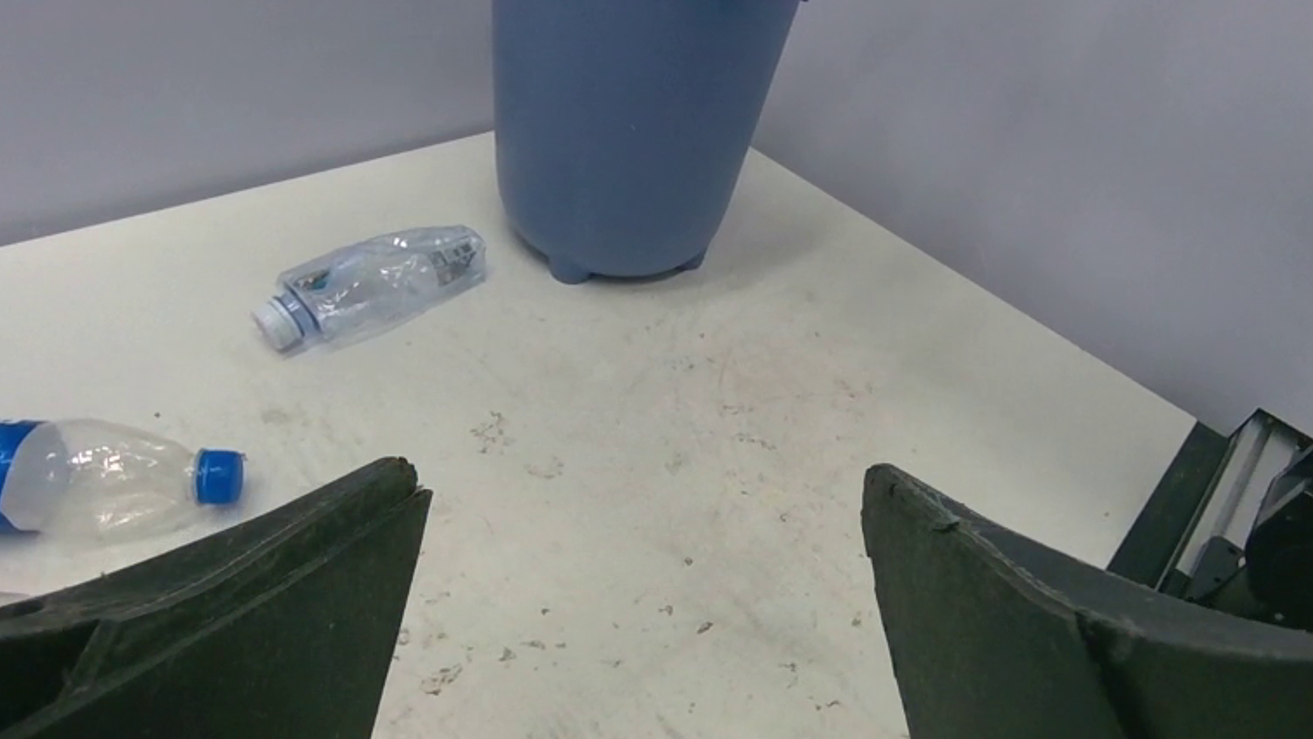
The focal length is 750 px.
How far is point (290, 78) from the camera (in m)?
0.625
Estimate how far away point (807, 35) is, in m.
0.844
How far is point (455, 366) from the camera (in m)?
0.546
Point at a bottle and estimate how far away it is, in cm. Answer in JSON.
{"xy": [384, 278], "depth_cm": 55.6}
